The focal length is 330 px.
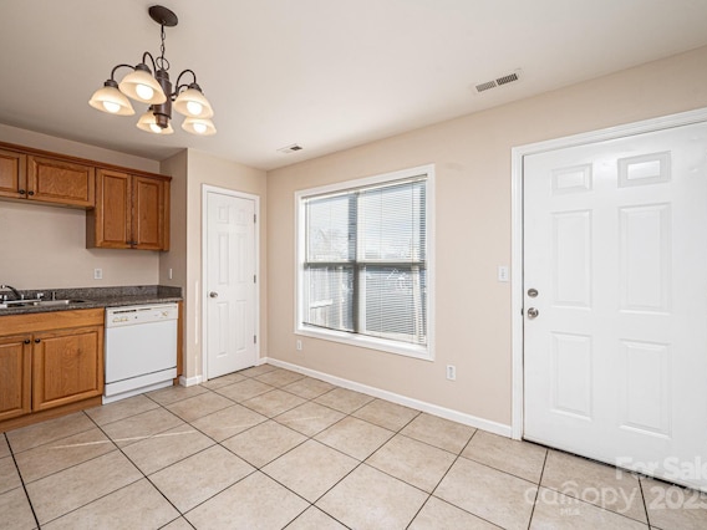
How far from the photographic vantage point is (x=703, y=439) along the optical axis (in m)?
1.95

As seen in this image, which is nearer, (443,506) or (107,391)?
(443,506)

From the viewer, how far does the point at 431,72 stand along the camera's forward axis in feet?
7.17

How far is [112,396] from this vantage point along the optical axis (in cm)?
311

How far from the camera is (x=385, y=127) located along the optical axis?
3026mm

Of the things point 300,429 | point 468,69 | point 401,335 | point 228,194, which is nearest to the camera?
point 468,69

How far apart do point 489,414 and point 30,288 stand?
442 cm

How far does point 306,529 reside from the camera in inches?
64.6

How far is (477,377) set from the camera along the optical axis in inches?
107

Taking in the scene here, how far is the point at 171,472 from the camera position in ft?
6.80

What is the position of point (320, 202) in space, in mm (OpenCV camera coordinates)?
(-409, -769, 3972)

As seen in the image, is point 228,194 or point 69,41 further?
point 228,194

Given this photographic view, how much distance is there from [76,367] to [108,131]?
2.23 meters

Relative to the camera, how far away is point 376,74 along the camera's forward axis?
220 cm

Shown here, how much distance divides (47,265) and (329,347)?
3027mm

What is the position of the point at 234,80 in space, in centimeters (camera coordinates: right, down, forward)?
(-83, -129, 226)

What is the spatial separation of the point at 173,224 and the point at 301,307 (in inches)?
71.1

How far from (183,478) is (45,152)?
3.11 meters

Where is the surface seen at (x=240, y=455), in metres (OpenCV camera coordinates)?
(-0.79, 1.34, 2.26)

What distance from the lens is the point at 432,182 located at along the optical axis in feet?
9.69

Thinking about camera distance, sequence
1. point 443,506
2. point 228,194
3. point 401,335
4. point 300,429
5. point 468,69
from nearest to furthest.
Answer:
point 443,506
point 468,69
point 300,429
point 401,335
point 228,194

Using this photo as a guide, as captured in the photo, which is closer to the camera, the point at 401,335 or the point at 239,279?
the point at 401,335

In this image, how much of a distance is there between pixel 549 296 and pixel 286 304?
2890 millimetres
